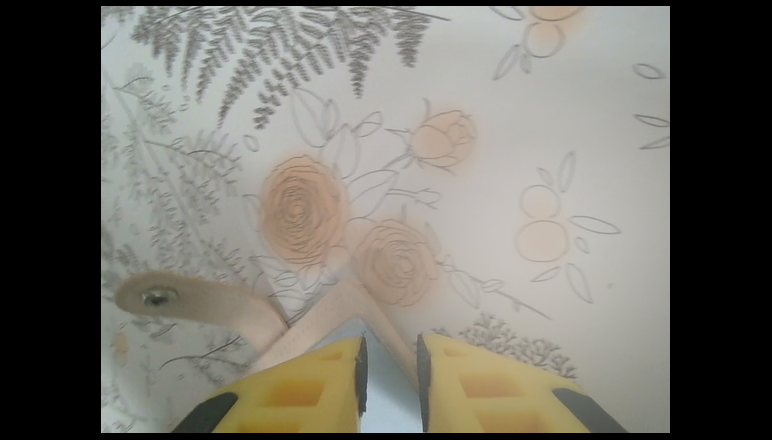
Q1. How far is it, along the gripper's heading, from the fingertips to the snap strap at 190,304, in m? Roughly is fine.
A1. Looks like 0.04 meters.

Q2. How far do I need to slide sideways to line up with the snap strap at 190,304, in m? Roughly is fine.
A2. For the snap strap at 190,304: 0.08 meters to the left.

